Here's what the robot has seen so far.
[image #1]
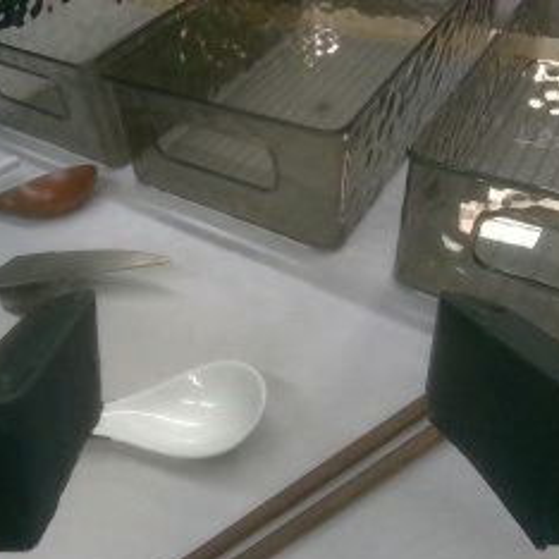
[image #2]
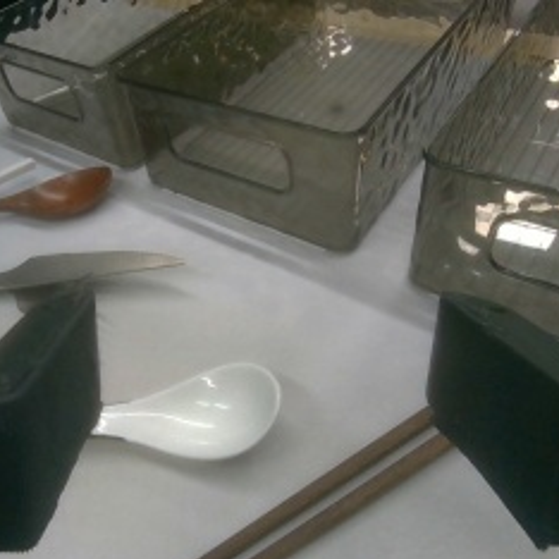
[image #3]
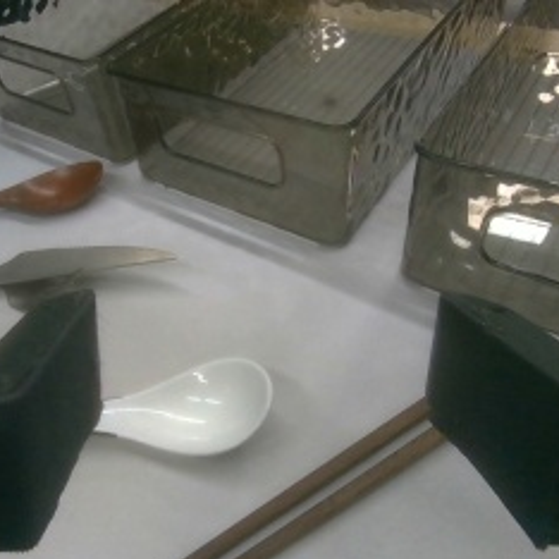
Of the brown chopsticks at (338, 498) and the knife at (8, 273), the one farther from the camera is the knife.
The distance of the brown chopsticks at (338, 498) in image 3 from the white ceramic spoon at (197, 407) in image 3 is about 3 inches.
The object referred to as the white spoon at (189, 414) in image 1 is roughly 3 inches long.
